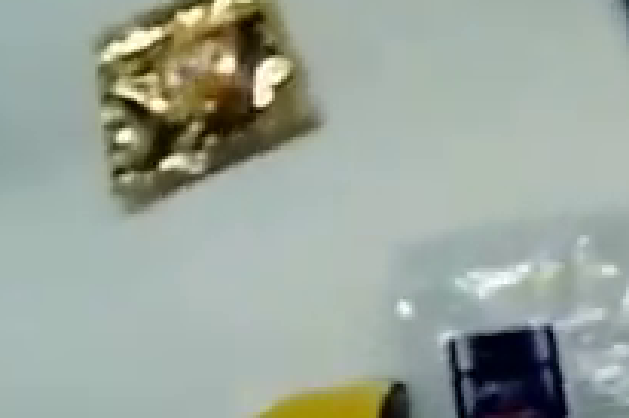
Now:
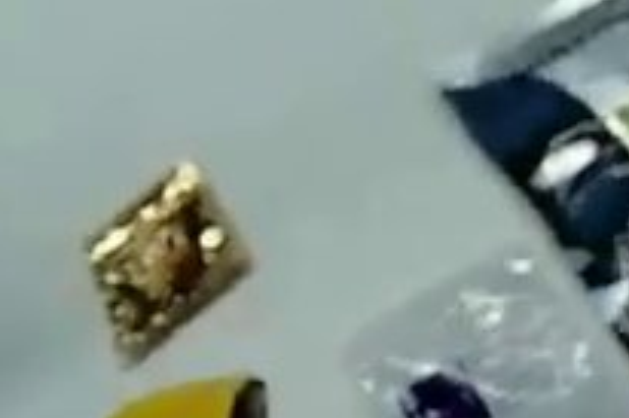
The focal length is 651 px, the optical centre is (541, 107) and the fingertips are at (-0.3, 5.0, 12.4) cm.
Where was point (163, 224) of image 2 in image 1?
[209, 37]
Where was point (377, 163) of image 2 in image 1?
[503, 40]
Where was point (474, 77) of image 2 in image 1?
out of view
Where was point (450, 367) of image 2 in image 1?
[534, 328]
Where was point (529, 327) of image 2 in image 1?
out of view
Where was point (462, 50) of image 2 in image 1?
out of view
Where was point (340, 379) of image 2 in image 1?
[385, 295]
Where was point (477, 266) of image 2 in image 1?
[607, 209]
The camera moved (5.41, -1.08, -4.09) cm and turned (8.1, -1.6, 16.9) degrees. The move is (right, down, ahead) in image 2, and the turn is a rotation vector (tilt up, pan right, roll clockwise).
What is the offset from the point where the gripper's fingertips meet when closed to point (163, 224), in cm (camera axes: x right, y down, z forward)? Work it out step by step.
Match in image 1: (209, 37)
Lens distortion: too large to triangulate
Estimated depth ≈ 22.1 cm
Right of the camera ≈ -14.8 cm
Down from the camera ≈ 4.6 cm
Offset = (right, down, depth) − fingertips = (-14.8, 4.6, 22.1) − (-0.3, 5.0, 12.4) = (-14.5, -0.4, 9.7) cm
Between the fingers? no
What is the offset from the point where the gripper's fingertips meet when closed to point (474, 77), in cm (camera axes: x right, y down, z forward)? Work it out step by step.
Match in image 1: out of view, so can't triangulate
Estimated depth ≈ 24.2 cm
Right of the camera = (x − centre x) × depth ÷ focal length = (474 − 541) × 24.2 ÷ 651 = -2.5 cm
Down from the camera = (y − centre y) × depth ÷ focal length = (77 − 107) × 24.2 ÷ 651 = -1.1 cm
Offset = (right, down, depth) − fingertips = (-2.5, -1.1, 24.2) − (-0.3, 5.0, 12.4) = (-2.2, -6.1, 11.8) cm
Between the fingers? no
